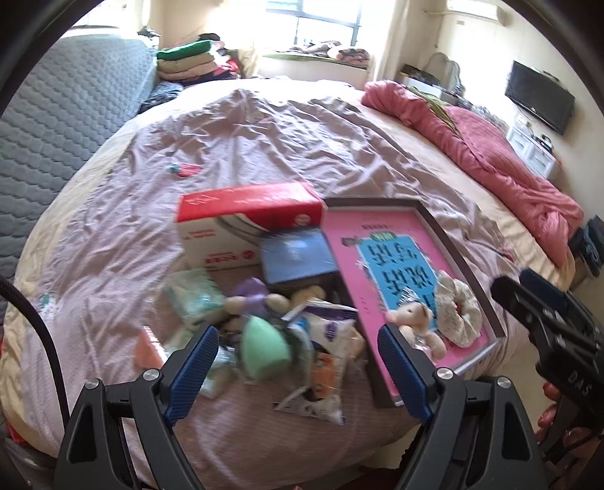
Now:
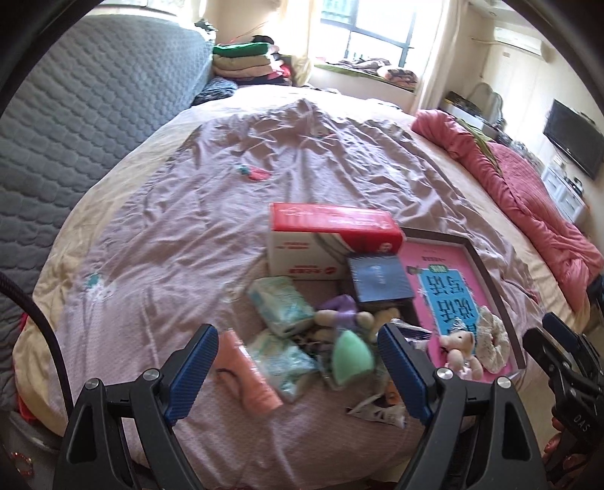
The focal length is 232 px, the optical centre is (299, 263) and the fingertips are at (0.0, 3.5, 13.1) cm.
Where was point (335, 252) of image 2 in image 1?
[246, 234]
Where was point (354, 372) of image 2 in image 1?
[262, 364]
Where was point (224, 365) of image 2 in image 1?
[142, 363]
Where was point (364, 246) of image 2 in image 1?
[276, 222]
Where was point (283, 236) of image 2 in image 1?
[187, 226]
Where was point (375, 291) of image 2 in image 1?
[289, 270]
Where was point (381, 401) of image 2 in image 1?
[309, 394]
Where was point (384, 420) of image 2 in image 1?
[317, 415]
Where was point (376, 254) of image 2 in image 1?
[293, 229]
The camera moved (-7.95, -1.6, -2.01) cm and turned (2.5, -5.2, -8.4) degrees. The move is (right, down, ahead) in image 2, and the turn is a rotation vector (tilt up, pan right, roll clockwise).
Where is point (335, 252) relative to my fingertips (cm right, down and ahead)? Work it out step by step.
In image 1: (246, 234)
Lens distortion: small
Corrected for the turn = (246, 234) rotated by (-2.5, 5.2, 8.4) degrees = (272, 239)
Shift in x = 272 - 335 = -63 px
Pixels from centre = 272 - 299 = -27 px
Depth = (focal length × move right - pixels from centre × move ahead) / shift = (232 × (-7.95) - (-27) × (-2.01)) / (-63) = (-1844.4 - 54.27) / (-63) = -1898.67 / (-63) = 30.1 cm
Right of the camera = (x - centre x) × depth / focal length = (335 - 299) × 30.1 / 232 = 4.7 cm
Down from the camera = (y - centre y) × depth / focal length = (252 - 263) × 30.1 / 232 = -1.4 cm
From the fingertips = (right, down, depth) - fingertips = (4.7, -1.4, 30.1) - (0.0, 3.5, 13.1) = (4.7, -4.9, 17.0) cm
Is that point where the fingertips would close? no
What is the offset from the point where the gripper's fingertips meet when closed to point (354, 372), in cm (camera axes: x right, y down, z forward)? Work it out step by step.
In image 1: (262, 364)
Lens distortion: too large to triangulate
Depth ≈ 20.0 cm
Right of the camera ≈ 5.2 cm
Down from the camera ≈ 10.5 cm
From the fingertips = (right, down, depth) - fingertips = (5.2, 10.5, 20.0) - (0.0, 3.5, 13.1) = (5.2, 7.0, 6.9) cm
Is that point where the fingertips would close? no
